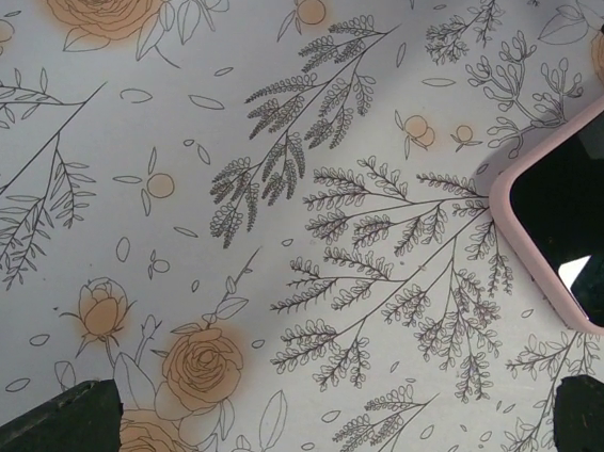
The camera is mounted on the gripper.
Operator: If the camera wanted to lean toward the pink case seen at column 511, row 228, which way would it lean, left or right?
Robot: right
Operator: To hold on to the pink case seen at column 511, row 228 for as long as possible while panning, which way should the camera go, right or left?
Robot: right
